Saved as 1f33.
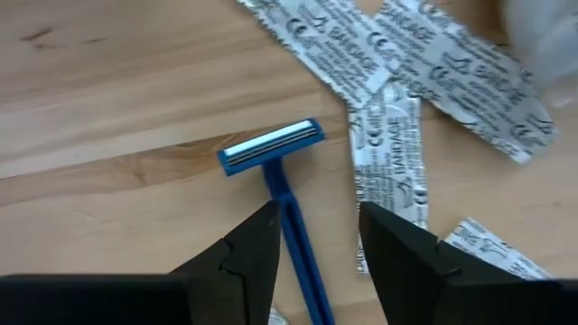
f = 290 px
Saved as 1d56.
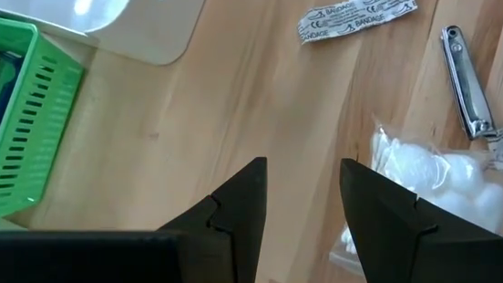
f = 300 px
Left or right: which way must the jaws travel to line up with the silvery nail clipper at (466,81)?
right
